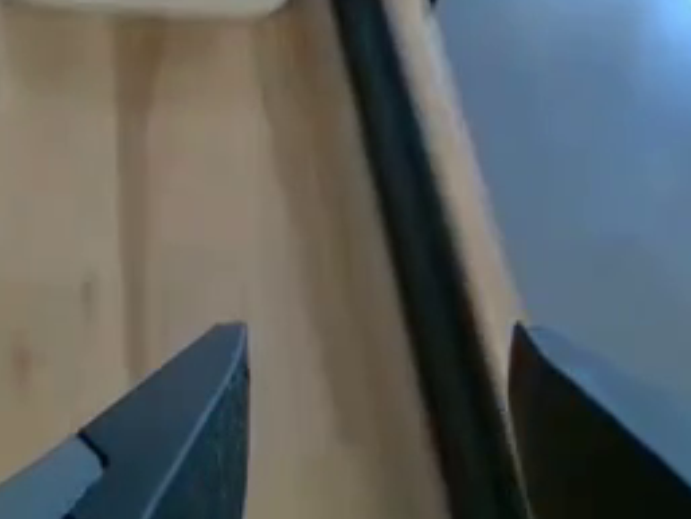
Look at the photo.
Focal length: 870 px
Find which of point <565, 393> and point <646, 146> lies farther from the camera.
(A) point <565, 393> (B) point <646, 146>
B
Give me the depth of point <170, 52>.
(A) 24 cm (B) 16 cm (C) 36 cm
C
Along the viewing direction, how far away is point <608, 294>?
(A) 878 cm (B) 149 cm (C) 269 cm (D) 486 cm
B
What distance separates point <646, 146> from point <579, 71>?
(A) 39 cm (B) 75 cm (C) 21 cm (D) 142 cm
C
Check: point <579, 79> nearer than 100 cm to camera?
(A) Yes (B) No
B
